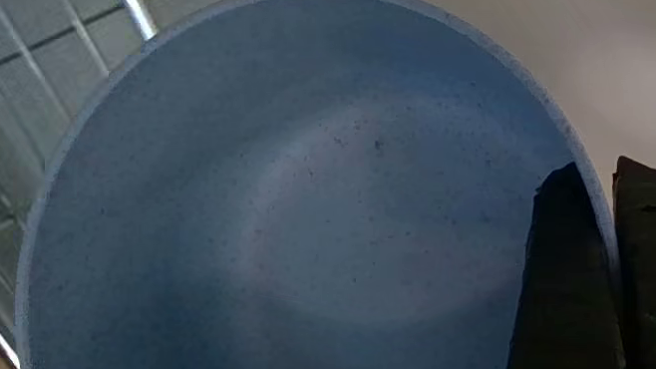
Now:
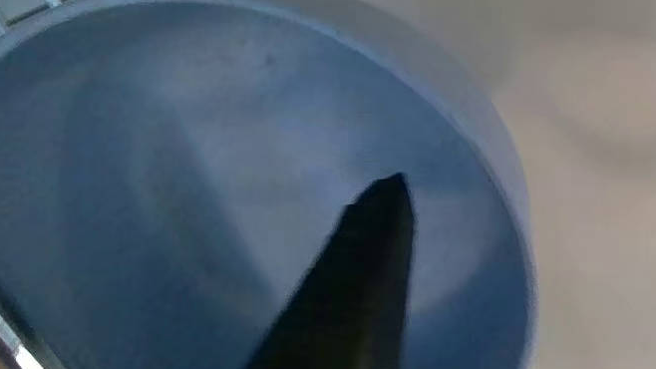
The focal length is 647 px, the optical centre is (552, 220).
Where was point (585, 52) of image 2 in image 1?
hidden
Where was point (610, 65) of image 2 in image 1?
hidden
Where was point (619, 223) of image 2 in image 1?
hidden
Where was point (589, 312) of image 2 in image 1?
hidden
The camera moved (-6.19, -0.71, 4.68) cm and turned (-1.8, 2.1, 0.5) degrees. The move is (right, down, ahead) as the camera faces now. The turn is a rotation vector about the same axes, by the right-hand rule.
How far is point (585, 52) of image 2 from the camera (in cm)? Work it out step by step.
Same point in image 1: hidden, so can't triangulate
Depth by eye ≈ 22.1 cm
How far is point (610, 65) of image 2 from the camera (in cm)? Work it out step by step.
Same point in image 1: hidden, so can't triangulate
Depth by eye ≈ 22.0 cm
